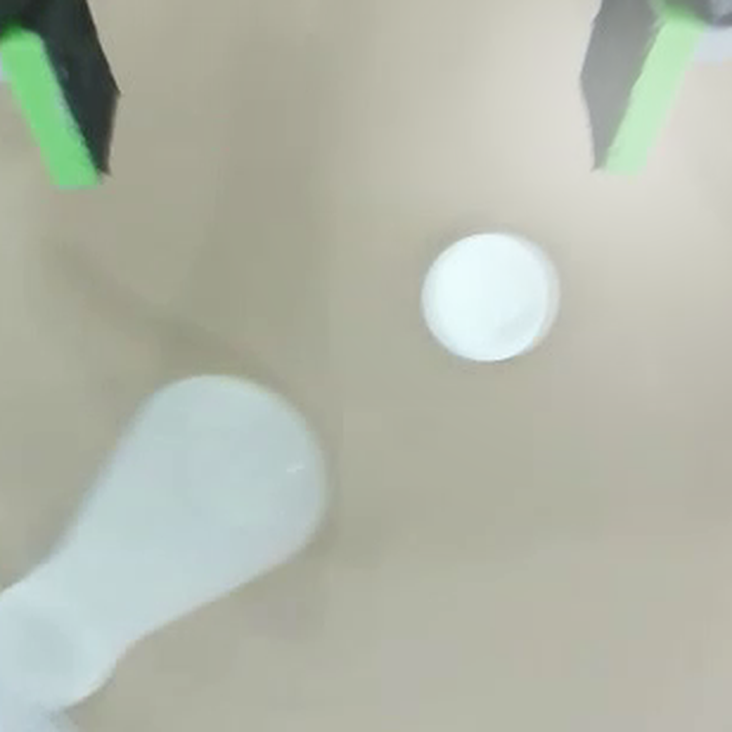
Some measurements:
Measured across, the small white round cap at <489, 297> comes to 5.8cm.
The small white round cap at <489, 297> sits 35.6cm from the camera.
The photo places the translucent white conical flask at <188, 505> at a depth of 38.7cm.
